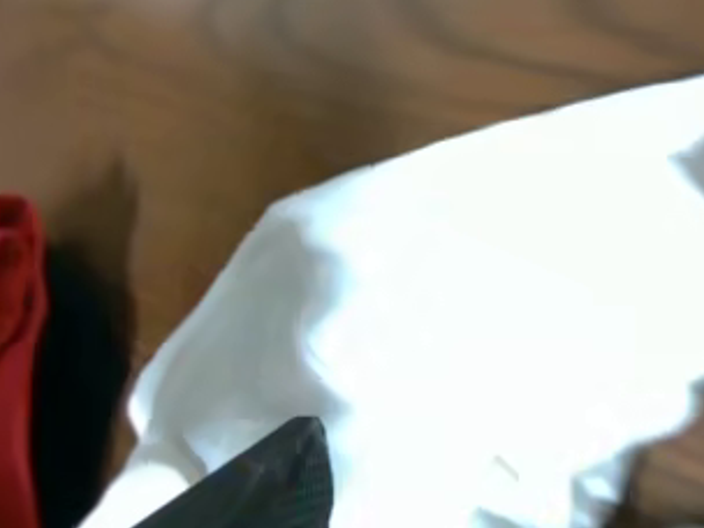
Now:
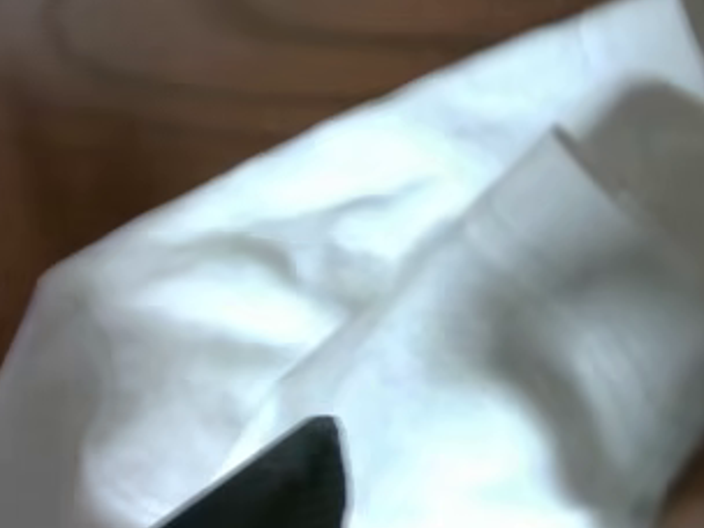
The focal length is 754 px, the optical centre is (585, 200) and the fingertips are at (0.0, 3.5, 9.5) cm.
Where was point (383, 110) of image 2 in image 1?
[544, 118]
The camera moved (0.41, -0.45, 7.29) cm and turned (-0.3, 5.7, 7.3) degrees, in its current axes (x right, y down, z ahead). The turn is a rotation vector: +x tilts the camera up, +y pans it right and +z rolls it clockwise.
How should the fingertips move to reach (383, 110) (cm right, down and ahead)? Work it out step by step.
Same point in image 1: (544, 118)
Lens distortion: small
Corrected for the turn = (544, 118) rotated by (0.3, -5.7, -7.3) degrees = (458, 124)
Shift in x = 458 - 383 = 75 px
Pixels from centre = 458 - 585 = -127 px
Depth = (focal length * move right - pixels from centre * move ahead) / shift = (754 * 0.41 - (-127) * 7.29) / 75 = (309.14 - (-925.83)) / 75 = 1234.97 / 75 = 16.5 cm
Right of the camera = (x - centre x) * depth / focal length = (383 - 585) * 16.5 / 754 = -4.4 cm
Down from the camera = (y - centre y) * depth / focal length = (110 - 200) * 16.5 / 754 = -2.0 cm
From the fingertips = (right, down, depth) - fingertips = (-4.4, -2.0, 16.5) - (0.0, 3.5, 9.5) = (-4.4, -5.5, 7.0) cm
Between the fingers? no
